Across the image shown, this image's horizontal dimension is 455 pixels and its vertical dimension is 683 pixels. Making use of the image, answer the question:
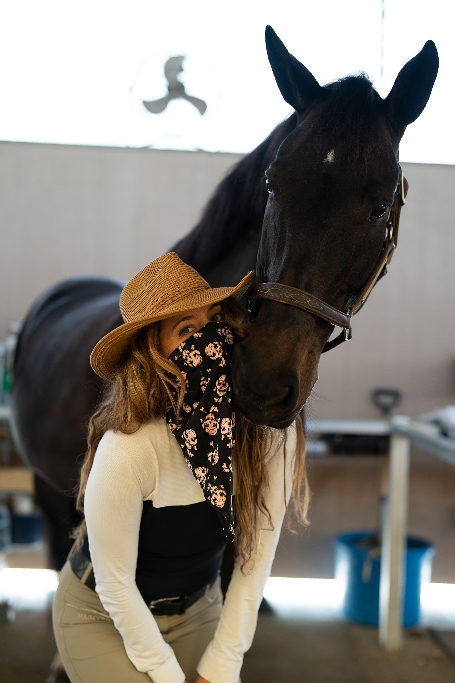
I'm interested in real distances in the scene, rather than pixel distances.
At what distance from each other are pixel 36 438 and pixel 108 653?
0.80m

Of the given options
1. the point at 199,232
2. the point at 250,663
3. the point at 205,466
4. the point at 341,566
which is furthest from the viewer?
the point at 341,566

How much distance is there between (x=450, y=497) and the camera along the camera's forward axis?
2775mm

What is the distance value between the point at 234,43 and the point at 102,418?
8.44 feet

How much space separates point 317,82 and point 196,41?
2.23 metres

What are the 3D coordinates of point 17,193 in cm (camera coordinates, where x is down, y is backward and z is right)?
(-79, -271, -112)

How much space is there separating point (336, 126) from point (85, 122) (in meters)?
2.39

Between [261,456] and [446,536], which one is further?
[446,536]

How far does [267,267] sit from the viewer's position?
78cm

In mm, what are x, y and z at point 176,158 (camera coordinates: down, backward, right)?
(-991, -2744, -278)

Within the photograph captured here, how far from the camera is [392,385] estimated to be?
9.11ft

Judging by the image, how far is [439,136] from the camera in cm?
276

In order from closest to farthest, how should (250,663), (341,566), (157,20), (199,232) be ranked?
(199,232), (250,663), (341,566), (157,20)

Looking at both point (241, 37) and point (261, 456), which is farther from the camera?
point (241, 37)

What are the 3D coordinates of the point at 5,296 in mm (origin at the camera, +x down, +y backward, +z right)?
(-241, -2723, -1193)

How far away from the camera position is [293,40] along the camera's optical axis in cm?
268

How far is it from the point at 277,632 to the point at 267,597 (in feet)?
1.14

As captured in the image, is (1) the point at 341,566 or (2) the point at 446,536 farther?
(2) the point at 446,536

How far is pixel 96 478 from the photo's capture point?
2.44 feet

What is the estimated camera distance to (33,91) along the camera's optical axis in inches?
107

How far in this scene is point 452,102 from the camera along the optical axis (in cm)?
266

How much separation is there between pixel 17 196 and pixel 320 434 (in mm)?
1998

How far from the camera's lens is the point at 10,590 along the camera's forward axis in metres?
2.32
